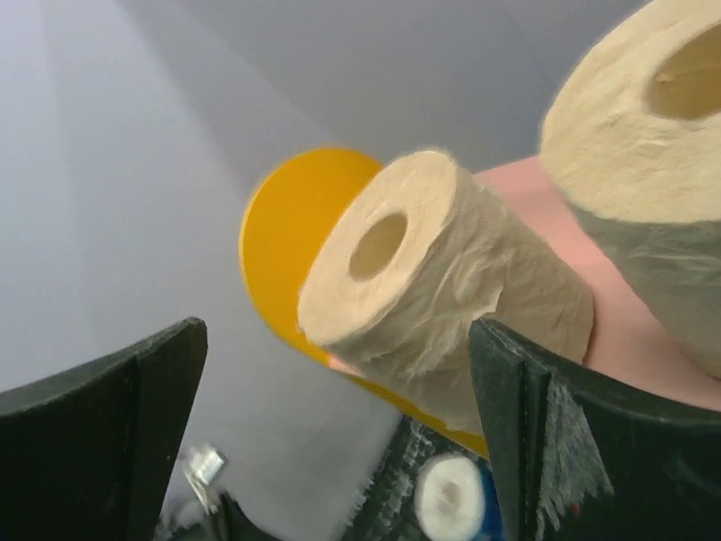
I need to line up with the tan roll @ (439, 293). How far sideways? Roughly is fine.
Right: 4 cm.
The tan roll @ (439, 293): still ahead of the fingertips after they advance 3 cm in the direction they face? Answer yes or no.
No.
